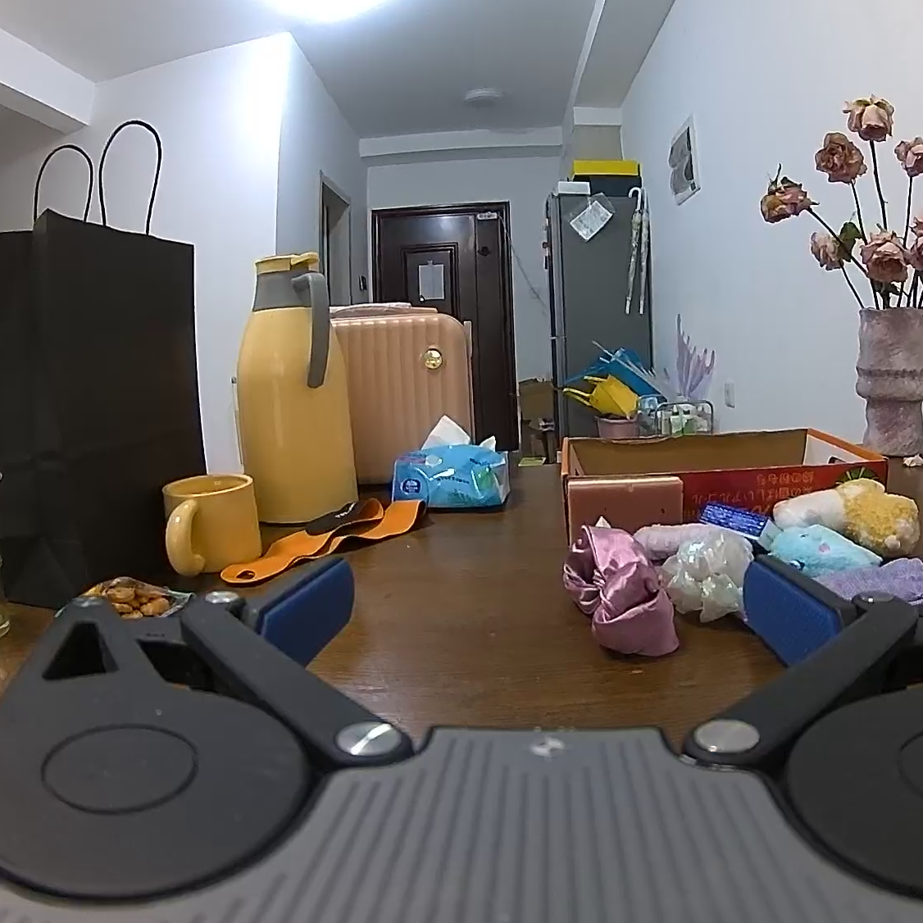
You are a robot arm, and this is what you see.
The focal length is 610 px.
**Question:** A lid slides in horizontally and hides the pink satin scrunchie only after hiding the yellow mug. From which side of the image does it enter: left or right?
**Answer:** Left

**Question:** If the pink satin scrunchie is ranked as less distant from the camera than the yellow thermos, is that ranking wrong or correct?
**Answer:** Correct

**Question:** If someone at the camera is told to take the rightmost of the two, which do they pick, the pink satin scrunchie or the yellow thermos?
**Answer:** The pink satin scrunchie

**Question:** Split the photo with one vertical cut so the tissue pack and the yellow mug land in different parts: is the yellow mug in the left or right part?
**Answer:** Left

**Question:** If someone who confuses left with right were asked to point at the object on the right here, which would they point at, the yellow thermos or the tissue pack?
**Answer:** The yellow thermos

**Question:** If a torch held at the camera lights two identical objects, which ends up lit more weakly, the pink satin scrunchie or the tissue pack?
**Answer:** The tissue pack

